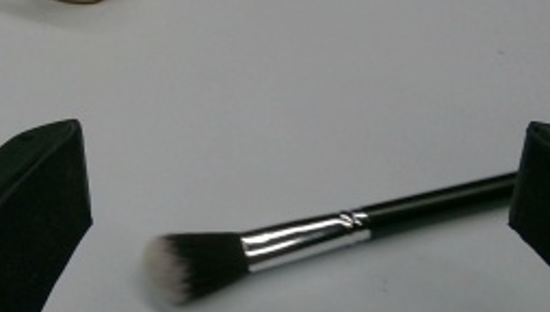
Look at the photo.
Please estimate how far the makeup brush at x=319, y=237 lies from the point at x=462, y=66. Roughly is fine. 0.16 meters
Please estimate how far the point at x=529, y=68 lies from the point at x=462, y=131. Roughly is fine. 0.08 meters
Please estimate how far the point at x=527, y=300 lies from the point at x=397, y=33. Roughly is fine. 0.19 meters
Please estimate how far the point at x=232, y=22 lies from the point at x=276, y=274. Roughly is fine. 0.20 meters
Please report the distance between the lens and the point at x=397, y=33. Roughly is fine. 0.30 meters
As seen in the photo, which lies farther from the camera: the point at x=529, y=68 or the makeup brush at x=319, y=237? the point at x=529, y=68
